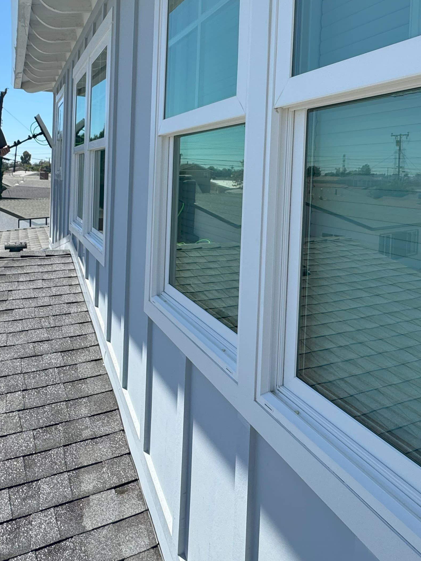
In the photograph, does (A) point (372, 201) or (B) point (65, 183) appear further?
(B) point (65, 183)

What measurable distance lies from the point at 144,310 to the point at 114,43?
1.82 metres

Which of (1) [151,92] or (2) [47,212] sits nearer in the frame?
(1) [151,92]

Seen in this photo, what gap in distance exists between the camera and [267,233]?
116cm

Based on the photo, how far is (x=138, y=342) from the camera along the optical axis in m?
2.55

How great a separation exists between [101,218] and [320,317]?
2.99 m

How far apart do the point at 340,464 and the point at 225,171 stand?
919 millimetres

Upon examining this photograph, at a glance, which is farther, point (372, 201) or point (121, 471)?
point (121, 471)

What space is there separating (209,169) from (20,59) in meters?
6.22

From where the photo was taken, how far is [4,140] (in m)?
4.74

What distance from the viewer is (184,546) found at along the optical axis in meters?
1.96

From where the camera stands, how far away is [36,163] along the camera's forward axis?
144 ft

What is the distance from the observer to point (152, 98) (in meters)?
2.02

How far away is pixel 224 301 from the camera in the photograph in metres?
1.59

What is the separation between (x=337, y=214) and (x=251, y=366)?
0.47 m

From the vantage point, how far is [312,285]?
43.8 inches

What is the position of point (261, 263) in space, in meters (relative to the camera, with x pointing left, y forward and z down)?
(-0.13, 1.19, -0.05)

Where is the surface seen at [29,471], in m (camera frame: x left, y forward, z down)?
(0.80, 2.38, 0.82)

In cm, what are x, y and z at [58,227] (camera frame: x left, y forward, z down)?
(239, 763, -90)

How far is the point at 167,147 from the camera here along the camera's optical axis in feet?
6.59

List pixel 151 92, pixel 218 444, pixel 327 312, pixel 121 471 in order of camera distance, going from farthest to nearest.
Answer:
pixel 121 471
pixel 151 92
pixel 218 444
pixel 327 312

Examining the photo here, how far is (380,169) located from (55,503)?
2033 millimetres

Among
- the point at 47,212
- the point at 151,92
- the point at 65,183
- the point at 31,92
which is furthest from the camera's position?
the point at 47,212
